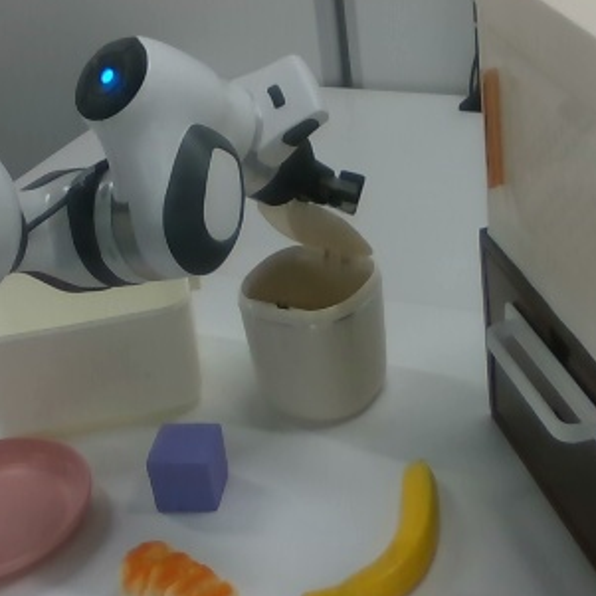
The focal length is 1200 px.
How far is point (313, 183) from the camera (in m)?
1.063
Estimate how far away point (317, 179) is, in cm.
106.4
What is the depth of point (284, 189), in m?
1.042
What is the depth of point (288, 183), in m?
1.038
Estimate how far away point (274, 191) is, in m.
1.039
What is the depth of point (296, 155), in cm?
103.2
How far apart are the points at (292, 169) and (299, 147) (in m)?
0.022
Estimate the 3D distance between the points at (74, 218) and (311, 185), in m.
0.238
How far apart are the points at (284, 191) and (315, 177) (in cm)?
3.5
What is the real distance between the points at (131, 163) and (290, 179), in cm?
19.3
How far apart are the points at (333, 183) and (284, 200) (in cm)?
5.0
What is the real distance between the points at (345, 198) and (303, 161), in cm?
5.9
